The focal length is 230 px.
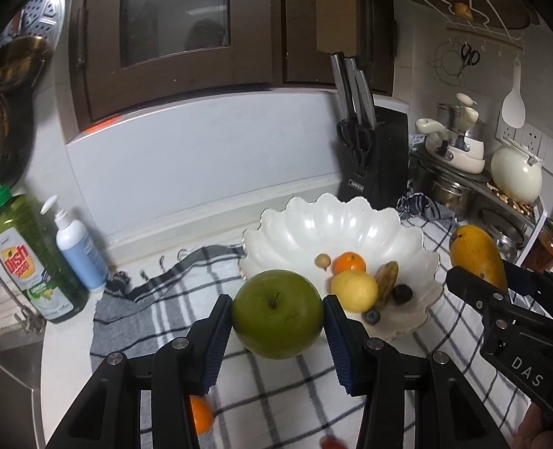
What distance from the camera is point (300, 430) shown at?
16.6 cm

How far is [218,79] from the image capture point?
1.074 ft

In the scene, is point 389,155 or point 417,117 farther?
point 417,117

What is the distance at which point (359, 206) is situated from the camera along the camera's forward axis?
0.400m

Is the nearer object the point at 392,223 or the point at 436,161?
the point at 392,223

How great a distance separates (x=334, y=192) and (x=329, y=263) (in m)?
0.235

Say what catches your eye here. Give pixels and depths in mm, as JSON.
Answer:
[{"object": "green apple", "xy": [278, 314], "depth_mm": 97}]

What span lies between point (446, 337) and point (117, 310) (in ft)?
1.615

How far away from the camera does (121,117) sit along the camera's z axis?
0.951 feet

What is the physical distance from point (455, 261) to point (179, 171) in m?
0.391

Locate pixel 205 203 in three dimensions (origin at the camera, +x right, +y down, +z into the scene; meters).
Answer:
(-0.133, -0.040, 0.417)

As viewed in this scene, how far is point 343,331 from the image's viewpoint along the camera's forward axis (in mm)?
80

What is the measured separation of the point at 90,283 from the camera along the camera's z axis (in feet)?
0.964

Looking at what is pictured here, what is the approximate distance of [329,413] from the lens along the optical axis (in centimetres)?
18.1

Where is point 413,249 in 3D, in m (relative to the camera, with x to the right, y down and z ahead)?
(0.220, 0.037, 0.321)

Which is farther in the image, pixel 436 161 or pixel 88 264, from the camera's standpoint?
pixel 436 161

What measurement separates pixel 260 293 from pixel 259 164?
0.354 m

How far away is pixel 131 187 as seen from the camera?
331mm
